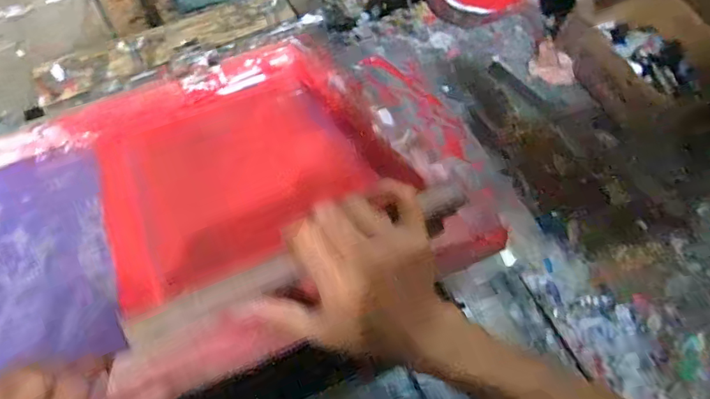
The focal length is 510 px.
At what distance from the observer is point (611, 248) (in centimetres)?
68.3

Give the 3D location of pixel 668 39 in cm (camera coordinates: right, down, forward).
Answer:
(48.3, -24.9, 81.3)

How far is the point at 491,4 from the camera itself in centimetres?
85.4

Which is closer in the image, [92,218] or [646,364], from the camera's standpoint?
[92,218]

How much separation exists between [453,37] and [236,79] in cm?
36.6

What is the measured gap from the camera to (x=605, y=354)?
614mm

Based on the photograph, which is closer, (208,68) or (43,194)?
(43,194)

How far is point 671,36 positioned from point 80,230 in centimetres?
87.5

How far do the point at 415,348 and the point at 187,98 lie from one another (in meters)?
0.458

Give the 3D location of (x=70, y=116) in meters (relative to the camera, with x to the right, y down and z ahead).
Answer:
(-0.376, -0.110, 0.644)

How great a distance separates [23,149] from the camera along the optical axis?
0.623m

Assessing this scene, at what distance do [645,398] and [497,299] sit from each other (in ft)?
0.596

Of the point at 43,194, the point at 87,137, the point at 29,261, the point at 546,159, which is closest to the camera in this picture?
the point at 29,261

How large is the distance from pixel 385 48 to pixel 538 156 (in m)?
0.285

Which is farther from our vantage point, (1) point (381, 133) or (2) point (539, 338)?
(2) point (539, 338)

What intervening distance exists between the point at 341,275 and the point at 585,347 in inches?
16.41

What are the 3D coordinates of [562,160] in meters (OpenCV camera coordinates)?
(0.288, -0.055, 0.728)

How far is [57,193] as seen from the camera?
0.572 meters

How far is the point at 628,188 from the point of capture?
69.9 cm

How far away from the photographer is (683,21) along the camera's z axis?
0.777 meters

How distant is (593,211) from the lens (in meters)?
0.700

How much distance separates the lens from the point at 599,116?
745 mm

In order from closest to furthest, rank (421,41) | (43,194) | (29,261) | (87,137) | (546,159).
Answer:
(29,261) → (43,194) → (87,137) → (546,159) → (421,41)
